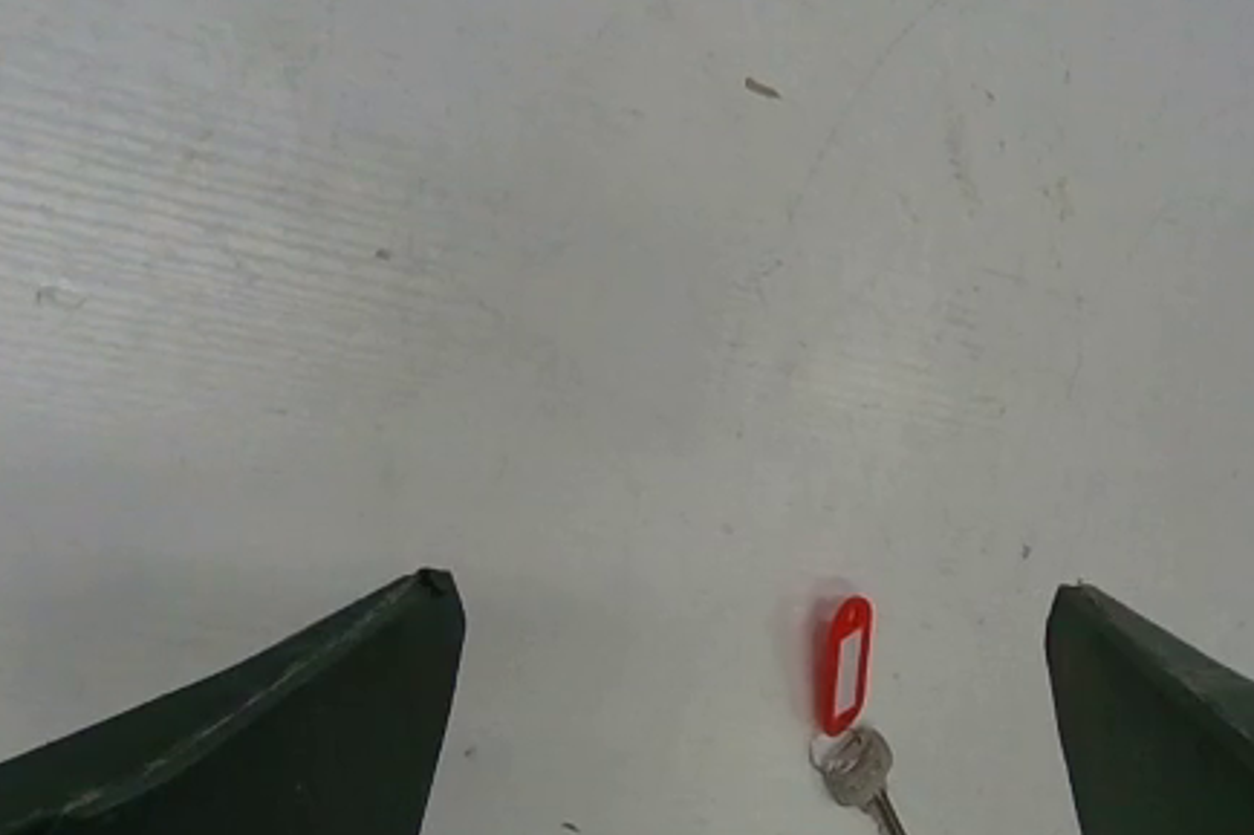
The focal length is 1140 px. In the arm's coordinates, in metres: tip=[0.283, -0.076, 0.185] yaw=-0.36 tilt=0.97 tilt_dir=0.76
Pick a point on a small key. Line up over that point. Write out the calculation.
Small key: at (859, 764)
Spot straight below the gripper: (412, 507)
Error right in the picture ≈ 0.144 m
Error up in the picture ≈ -0.089 m
Picture right, in the arm's axes = (cos(yaw), sin(yaw)) = (cos(-0.36), sin(-0.36)) = (0.936, -0.352)
Picture up, in the arm's axes = (-sin(yaw), cos(yaw)) = (0.352, 0.936)
Move = error right * picture right + error up * picture up = 0.144 * (0.936, -0.352) + (-0.089) * (0.352, 0.936) = (0.103, -0.134) m
New position = tip + move = (0.283, -0.076) + (0.103, -0.134) = (0.386, -0.210) m
Length of the move = sqrt(0.103^2 + (-0.134)^2) = 0.169 m
Already lined up (within 0.02 m)? 0.169 >= 0.02, so no
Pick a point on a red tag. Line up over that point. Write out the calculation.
Red tag: at (845, 645)
Spot straight below the gripper: (412, 507)
Error right in the picture ≈ 0.135 m
Error up in the picture ≈ -0.049 m
Picture right, in the arm's axes = (cos(yaw), sin(yaw)) = (cos(-0.36), sin(-0.36)) = (0.936, -0.352)
Picture up, in the arm's axes = (-sin(yaw), cos(yaw)) = (0.352, 0.936)
Move = error right * picture right + error up * picture up = 0.135 * (0.936, -0.352) + (-0.049) * (0.352, 0.936) = (0.109, -0.093) m
New position = tip + move = (0.283, -0.076) + (0.109, -0.093) = (0.392, -0.169) m
Length of the move = sqrt(0.109^2 + (-0.093)^2) = 0.143 m
Already lined up (within 0.02 m)? 0.143 >= 0.02, so no
